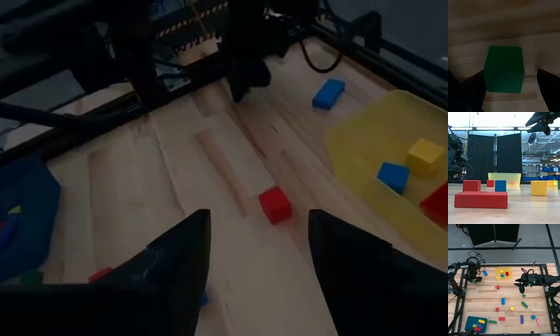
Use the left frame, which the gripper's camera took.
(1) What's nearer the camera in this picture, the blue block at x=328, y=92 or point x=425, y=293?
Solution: Point x=425, y=293.
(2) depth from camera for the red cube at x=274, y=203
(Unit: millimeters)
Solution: ~368mm.
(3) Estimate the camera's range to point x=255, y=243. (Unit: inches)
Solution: ~14.7in.
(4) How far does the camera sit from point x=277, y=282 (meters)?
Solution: ~0.337m.
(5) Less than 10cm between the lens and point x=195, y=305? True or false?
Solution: True.
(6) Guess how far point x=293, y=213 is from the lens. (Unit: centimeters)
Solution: ~38.5cm.
